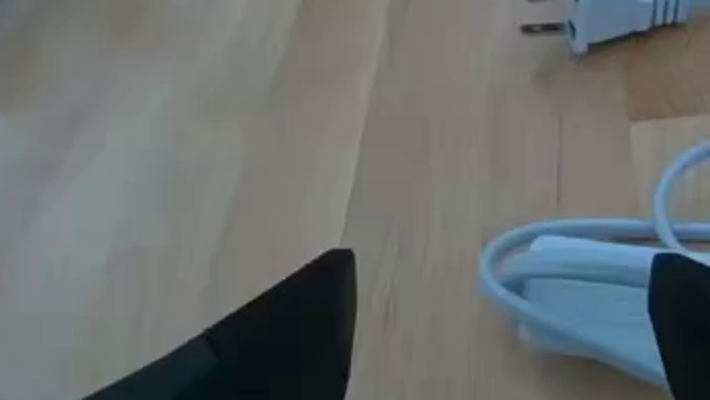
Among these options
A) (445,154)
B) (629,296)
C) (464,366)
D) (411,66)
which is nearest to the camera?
(629,296)

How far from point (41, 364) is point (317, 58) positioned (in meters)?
0.140

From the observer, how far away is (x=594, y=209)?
7.07 inches

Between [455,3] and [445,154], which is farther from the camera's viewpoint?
[455,3]

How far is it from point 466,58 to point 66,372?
0.163m

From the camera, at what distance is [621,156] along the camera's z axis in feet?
0.610

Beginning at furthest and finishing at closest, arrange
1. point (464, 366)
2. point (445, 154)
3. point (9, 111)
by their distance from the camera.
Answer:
point (9, 111)
point (445, 154)
point (464, 366)

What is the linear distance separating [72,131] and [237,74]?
0.074m

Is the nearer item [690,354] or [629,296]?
[690,354]

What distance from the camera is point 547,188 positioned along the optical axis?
0.618 feet

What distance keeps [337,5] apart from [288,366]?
0.748 ft

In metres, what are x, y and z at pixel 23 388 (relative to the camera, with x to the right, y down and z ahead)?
(-0.099, 0.057, 0.217)

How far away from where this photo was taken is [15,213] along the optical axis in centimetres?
27.1

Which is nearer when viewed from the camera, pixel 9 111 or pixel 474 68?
pixel 474 68

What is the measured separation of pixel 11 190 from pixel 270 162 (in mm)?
115

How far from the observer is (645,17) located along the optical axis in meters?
0.202

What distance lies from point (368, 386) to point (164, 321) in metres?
0.073

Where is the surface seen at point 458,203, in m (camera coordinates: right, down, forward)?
(0.031, 0.001, 0.197)

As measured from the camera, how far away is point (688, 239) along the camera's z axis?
16.3cm

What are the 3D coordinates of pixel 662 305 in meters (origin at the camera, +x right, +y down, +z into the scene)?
(0.047, 0.016, 0.098)

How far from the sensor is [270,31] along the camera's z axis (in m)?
0.285

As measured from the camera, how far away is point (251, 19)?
295 millimetres

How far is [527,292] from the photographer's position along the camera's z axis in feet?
0.506
